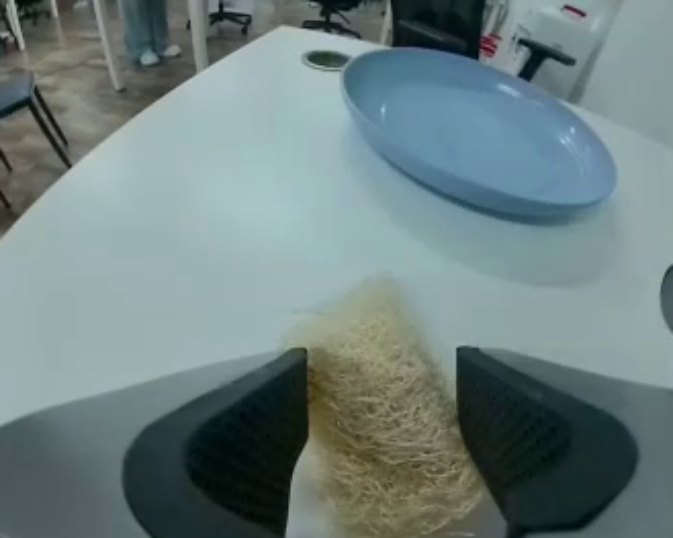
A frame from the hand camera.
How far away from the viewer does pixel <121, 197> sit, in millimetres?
167 mm

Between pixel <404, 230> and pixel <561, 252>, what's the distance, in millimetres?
107 mm

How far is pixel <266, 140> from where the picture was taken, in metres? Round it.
0.21 m

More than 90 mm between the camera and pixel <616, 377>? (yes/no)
yes

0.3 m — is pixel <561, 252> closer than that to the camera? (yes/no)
yes

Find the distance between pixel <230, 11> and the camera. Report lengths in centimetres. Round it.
227 cm

